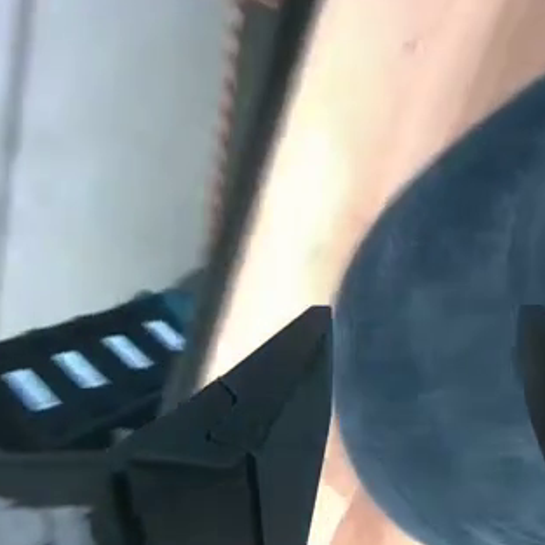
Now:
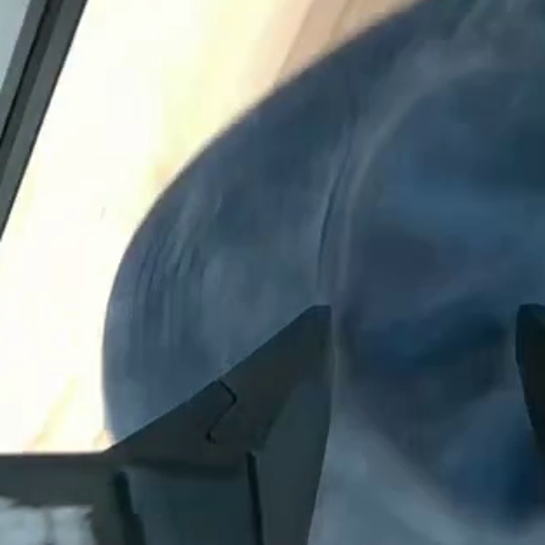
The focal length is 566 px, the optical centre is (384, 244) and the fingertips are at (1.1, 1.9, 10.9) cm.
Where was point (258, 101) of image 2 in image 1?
[436, 158]
